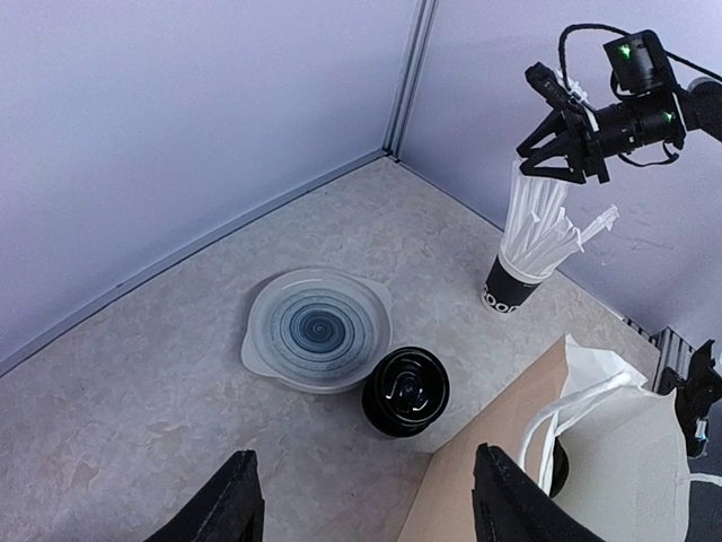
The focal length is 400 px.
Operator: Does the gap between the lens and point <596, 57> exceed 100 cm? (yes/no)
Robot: no
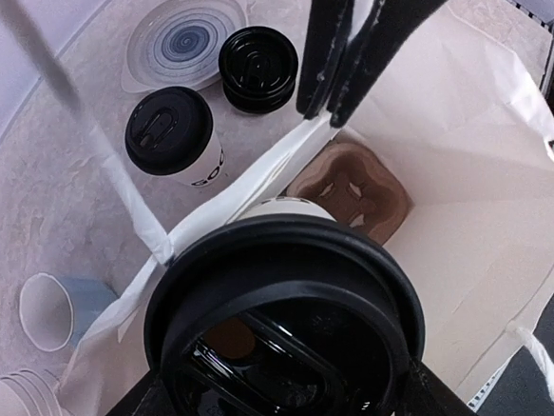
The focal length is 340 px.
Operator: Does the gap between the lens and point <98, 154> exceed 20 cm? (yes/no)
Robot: yes
